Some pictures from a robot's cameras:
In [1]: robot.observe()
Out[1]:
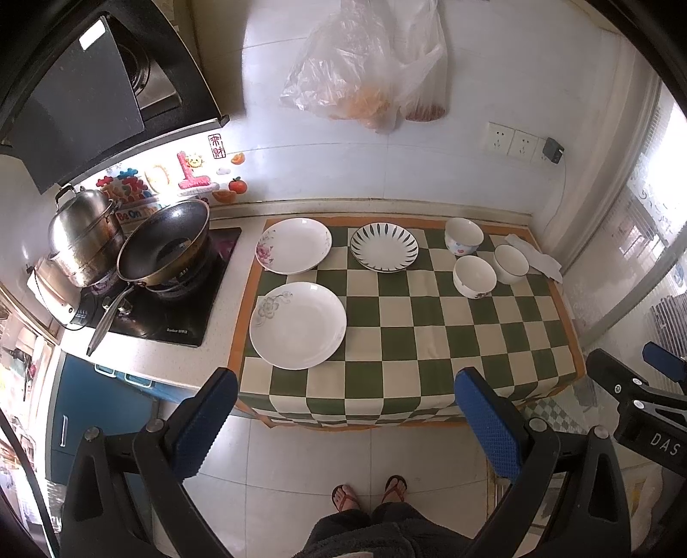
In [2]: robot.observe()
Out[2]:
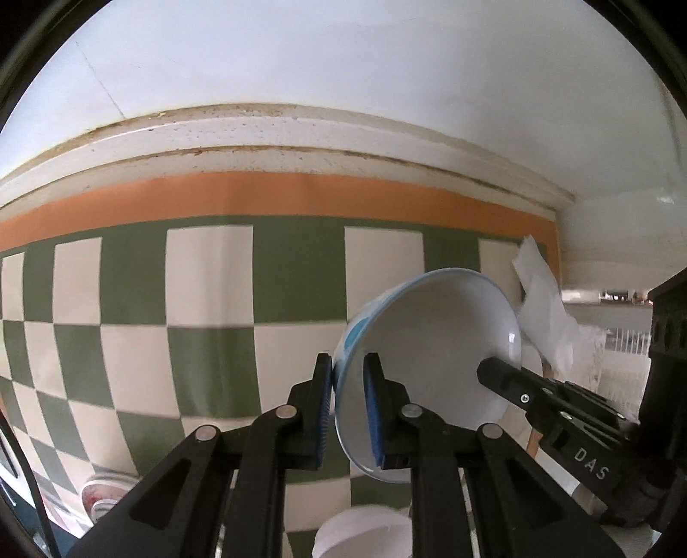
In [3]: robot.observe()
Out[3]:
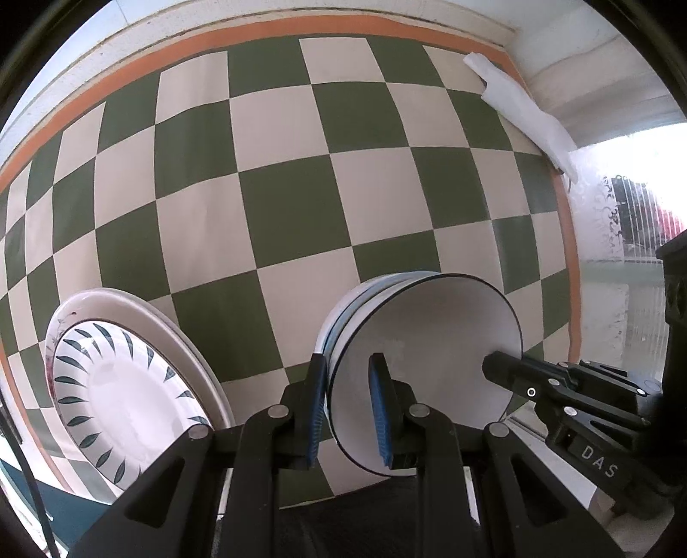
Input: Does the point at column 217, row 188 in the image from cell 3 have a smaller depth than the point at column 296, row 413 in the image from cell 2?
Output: No
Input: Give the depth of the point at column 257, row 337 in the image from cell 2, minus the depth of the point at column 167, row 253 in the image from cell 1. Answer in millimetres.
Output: -447 mm
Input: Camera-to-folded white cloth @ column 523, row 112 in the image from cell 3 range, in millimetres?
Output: Approximately 222 mm
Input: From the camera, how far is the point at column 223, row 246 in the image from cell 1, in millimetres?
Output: Approximately 717 mm
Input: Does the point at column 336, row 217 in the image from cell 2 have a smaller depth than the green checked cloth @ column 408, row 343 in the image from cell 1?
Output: Yes
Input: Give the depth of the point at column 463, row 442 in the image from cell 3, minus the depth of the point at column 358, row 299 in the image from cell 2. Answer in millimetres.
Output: -160 mm
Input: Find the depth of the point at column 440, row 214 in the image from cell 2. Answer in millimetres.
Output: Approximately 251 mm
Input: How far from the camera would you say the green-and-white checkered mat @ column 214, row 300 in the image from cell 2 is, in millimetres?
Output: Approximately 193 mm
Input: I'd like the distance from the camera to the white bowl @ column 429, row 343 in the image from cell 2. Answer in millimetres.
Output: Approximately 154 mm
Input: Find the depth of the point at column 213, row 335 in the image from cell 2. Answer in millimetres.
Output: Approximately 192 mm
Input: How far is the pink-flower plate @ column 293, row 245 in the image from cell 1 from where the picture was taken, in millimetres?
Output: Approximately 712 mm
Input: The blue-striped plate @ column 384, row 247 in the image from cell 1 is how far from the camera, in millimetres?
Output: Approximately 700 mm
